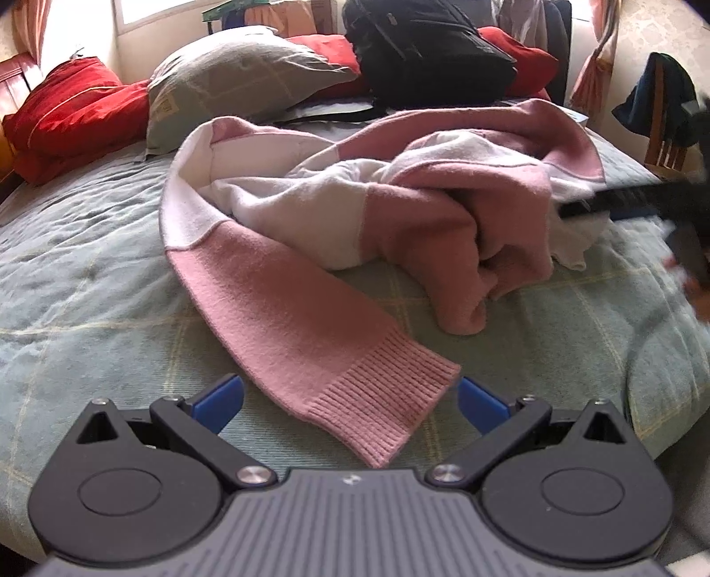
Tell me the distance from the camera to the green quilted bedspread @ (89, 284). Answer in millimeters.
256 mm
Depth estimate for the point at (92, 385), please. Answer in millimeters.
180 mm
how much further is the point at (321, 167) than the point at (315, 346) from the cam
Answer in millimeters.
170 mm
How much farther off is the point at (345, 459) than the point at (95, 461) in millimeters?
105 mm
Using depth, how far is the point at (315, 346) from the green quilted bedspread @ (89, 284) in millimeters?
255 mm
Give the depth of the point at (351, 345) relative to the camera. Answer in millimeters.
194 mm
